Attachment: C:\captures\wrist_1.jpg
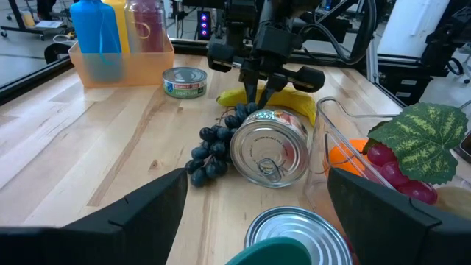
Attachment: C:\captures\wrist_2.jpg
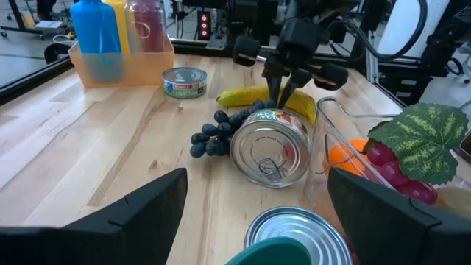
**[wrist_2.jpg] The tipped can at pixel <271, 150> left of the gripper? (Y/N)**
N.

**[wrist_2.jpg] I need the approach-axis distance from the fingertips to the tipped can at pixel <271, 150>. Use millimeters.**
132

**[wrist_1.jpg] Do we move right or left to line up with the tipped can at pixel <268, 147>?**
right

